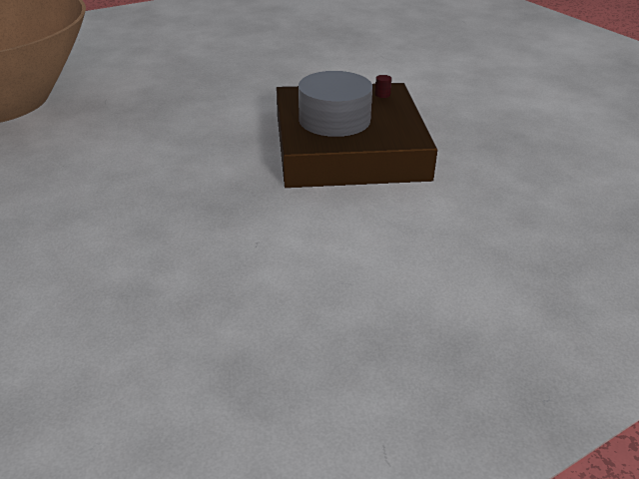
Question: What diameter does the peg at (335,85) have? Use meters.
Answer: 0.032

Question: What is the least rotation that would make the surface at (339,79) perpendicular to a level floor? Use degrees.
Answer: 90

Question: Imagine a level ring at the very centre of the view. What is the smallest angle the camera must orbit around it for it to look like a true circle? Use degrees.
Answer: 53

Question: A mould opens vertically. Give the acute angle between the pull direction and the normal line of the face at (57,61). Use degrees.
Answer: 56

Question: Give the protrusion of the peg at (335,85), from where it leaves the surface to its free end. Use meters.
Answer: 0.016

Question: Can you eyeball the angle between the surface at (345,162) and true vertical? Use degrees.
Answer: 0

